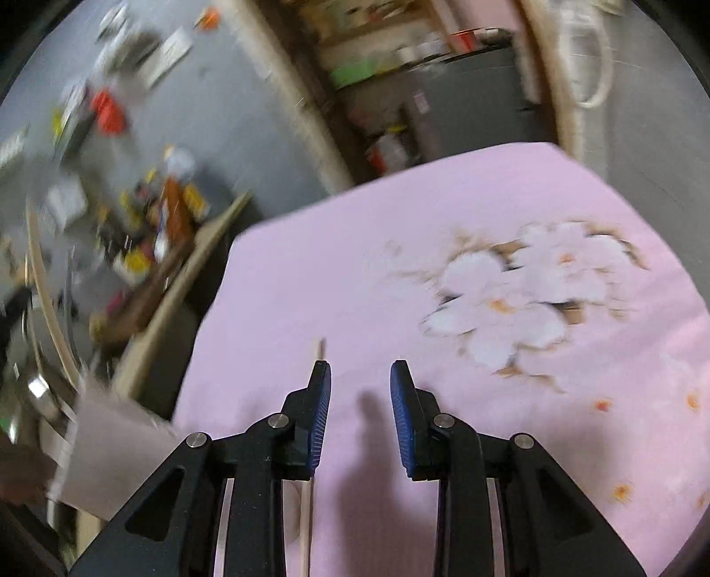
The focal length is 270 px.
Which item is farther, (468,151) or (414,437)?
(468,151)

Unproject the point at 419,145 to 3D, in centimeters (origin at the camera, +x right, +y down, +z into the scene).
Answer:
(35.3, -86.5, 132.8)

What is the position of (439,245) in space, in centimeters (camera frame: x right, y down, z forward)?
(7.2, -4.7, 22.7)

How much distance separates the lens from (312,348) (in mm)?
210

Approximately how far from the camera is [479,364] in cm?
14.7

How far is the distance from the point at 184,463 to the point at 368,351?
0.14m

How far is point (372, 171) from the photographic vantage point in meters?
1.40

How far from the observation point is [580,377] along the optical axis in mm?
109

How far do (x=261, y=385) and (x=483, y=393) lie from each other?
165mm

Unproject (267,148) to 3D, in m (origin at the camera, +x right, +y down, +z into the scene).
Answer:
(-0.221, -0.374, 0.576)

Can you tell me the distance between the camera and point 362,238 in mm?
277

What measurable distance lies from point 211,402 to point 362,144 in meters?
1.51

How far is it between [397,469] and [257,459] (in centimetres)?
9.4

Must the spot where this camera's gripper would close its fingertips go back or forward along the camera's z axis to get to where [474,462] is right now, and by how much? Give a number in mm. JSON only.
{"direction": "back", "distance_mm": 71}

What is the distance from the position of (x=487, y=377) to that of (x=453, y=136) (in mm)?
990

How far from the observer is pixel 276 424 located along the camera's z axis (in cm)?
7.5

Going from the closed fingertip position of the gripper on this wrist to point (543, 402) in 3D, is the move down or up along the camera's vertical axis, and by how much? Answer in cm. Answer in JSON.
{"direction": "down", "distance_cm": 1.8}

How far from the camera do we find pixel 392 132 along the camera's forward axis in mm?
1456

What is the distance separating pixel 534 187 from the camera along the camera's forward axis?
0.22 metres

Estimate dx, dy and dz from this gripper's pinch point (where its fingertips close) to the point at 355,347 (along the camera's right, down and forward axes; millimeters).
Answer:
(-2, -2, 65)

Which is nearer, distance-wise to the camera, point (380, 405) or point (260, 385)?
point (380, 405)

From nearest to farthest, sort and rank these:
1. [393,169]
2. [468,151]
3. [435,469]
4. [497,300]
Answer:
[435,469], [497,300], [468,151], [393,169]

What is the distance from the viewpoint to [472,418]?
12.7 centimetres

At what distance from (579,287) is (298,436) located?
19.0cm

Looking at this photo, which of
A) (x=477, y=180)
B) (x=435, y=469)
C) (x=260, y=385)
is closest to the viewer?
(x=435, y=469)

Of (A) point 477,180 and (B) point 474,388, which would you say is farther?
(A) point 477,180

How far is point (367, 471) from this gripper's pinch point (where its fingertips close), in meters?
0.06
